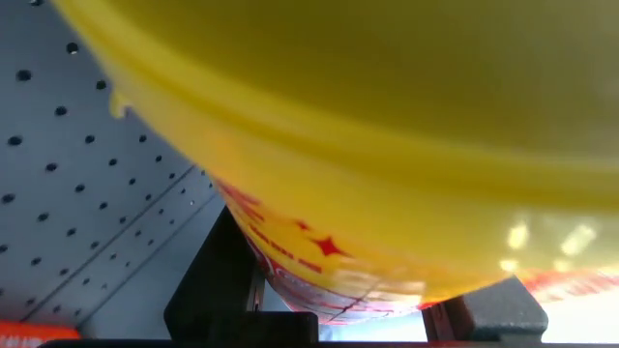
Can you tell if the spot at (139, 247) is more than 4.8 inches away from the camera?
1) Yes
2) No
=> 1
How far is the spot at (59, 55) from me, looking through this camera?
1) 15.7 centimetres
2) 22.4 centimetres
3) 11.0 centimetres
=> 1
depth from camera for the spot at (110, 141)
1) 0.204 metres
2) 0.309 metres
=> 1
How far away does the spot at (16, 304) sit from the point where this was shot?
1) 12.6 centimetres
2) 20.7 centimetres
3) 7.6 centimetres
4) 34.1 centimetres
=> 2
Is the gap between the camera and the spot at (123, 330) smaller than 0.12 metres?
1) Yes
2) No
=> 2
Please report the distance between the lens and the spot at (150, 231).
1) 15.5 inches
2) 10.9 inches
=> 2
